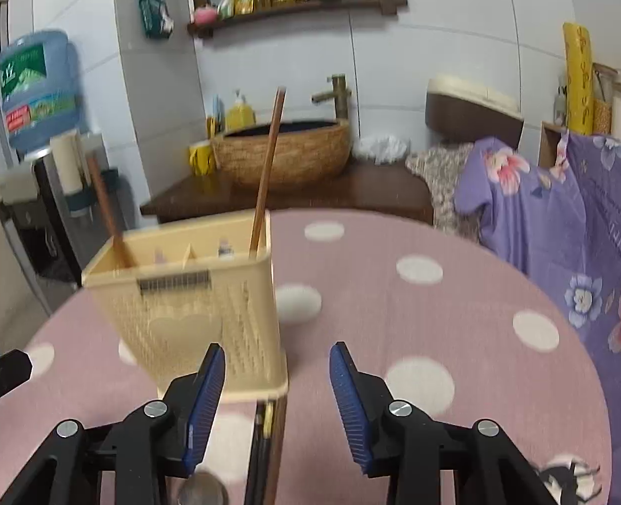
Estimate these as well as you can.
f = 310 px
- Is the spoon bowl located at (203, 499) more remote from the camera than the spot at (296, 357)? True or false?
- False.
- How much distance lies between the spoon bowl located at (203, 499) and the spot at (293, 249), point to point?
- roughly 387 mm
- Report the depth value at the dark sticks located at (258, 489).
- Around 179 mm.
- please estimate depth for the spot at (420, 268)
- About 427 mm from the camera.
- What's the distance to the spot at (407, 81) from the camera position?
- That's 874 mm.
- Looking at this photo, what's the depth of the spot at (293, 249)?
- That's 498 mm.
